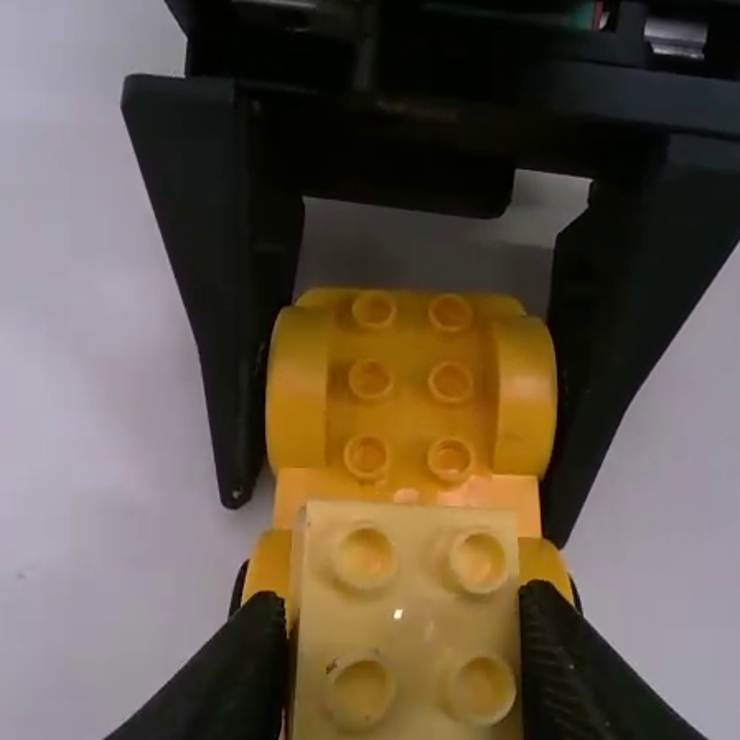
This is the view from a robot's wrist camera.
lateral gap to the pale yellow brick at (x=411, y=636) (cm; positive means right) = 0.1
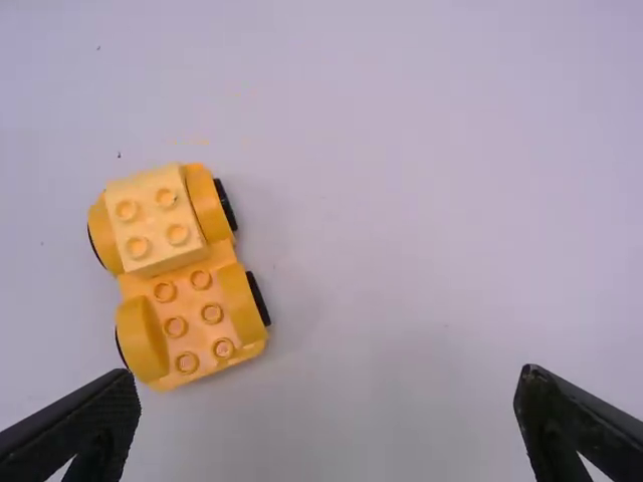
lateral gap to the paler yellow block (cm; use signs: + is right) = -6.8
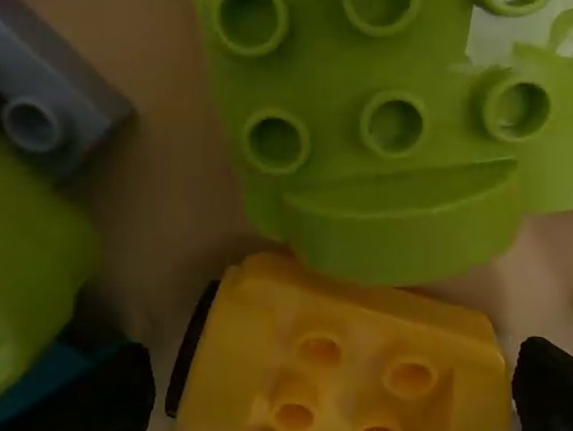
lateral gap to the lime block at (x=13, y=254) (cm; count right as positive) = -4.5
